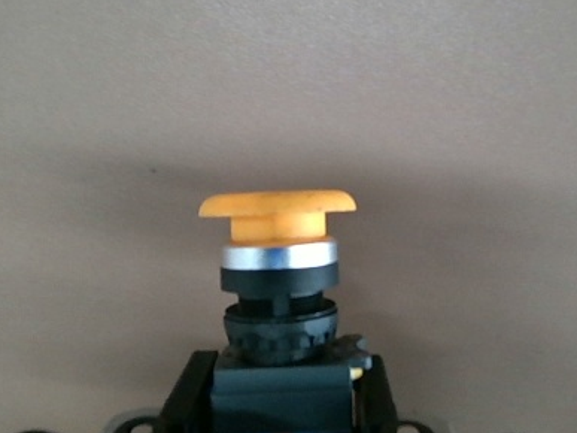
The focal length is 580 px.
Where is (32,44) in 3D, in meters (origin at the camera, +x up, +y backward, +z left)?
(0.058, -0.195, 0.086)

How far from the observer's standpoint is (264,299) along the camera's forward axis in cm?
13.6

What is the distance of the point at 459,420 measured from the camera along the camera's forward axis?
0.211m

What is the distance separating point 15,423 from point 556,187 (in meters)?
0.213

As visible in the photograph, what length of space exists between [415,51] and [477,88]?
0.080 feet

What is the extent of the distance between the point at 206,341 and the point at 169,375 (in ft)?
0.063

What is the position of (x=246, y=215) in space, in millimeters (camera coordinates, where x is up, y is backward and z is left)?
(0, -139, 10)

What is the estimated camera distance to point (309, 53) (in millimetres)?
188

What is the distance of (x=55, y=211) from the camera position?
207 millimetres

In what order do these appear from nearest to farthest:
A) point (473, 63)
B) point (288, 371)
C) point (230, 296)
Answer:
point (288, 371) < point (473, 63) < point (230, 296)

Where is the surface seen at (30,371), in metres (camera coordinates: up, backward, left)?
(-0.056, -0.220, 0.093)

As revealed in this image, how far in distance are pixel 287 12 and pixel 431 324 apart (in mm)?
118

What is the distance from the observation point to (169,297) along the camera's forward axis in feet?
0.688

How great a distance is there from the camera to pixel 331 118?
0.631 ft

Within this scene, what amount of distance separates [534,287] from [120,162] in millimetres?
150

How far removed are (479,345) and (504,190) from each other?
0.185 ft

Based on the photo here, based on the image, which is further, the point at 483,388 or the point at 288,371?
the point at 483,388

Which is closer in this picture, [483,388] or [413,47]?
[413,47]

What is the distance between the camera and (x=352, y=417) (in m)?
0.133

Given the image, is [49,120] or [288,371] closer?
[288,371]

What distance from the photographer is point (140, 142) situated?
0.653ft

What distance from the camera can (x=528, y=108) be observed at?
0.186 meters

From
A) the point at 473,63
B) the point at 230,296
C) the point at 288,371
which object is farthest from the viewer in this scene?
the point at 230,296
